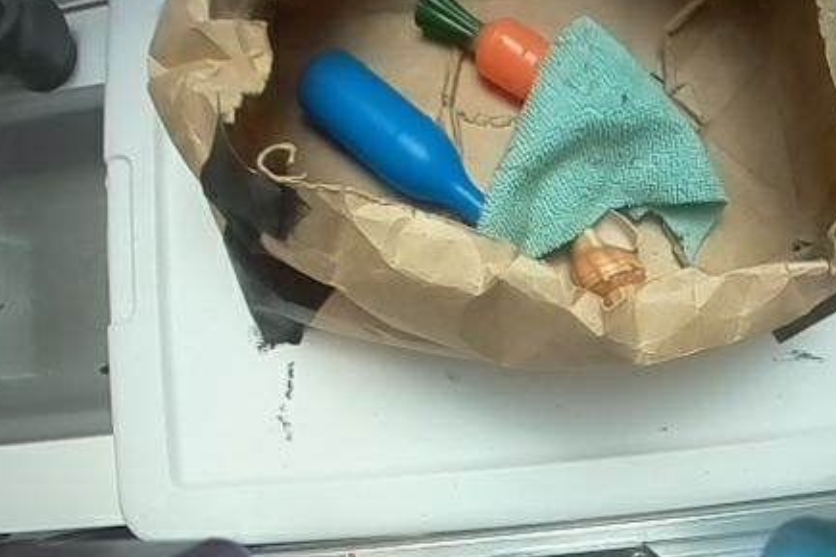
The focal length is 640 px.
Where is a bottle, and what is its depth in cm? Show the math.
Pixel: (387, 137)
Edges: (306, 69), (481, 209)
Size in pixels = sqrt((481 - 306)^2 + (209 - 69)^2) = 224 px
Physical size ≈ 10.4 cm
Depth = focal length * physical size / size in pixels = 640 * 10.4 / 224 = 29.7 cm
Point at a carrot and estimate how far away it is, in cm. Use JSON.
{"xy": [492, 47], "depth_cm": 29.5}
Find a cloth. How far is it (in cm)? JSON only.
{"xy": [604, 156], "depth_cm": 27.7}
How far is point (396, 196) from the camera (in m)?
0.293
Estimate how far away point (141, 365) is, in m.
0.297
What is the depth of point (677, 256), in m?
0.292
